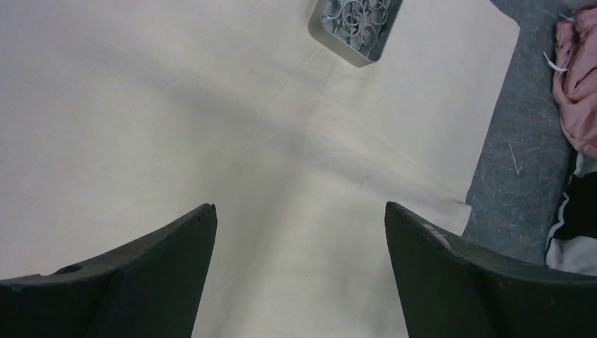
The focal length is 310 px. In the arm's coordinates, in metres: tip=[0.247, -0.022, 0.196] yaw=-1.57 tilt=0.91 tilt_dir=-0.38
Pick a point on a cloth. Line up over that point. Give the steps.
Cloth: pixel (181, 105)
Spot straight below the gripper: (223, 179)
Error right in the picture ≈ -0.040 m
Error up in the picture ≈ 0.073 m
Picture right, in the arm's axes = (cos(yaw), sin(yaw)) = (cos(-1.57), sin(-1.57)) = (0.001, -1.000)
Picture up, in the arm's axes = (-sin(yaw), cos(yaw)) = (1.000, 0.001)
Move = error right × picture right + error up × picture up = -0.040 × (0.001, -1.000) + 0.073 × (1.000, 0.001) = (0.073, 0.040) m
New position = tip + move = (0.247, -0.022) + (0.073, 0.040) = (0.320, 0.018) m
Distance to move = √(0.073² + 0.040²) = 0.083 m
Lined up to begin with (within 0.02 m)? 0.083 ≥ 0.02, so no
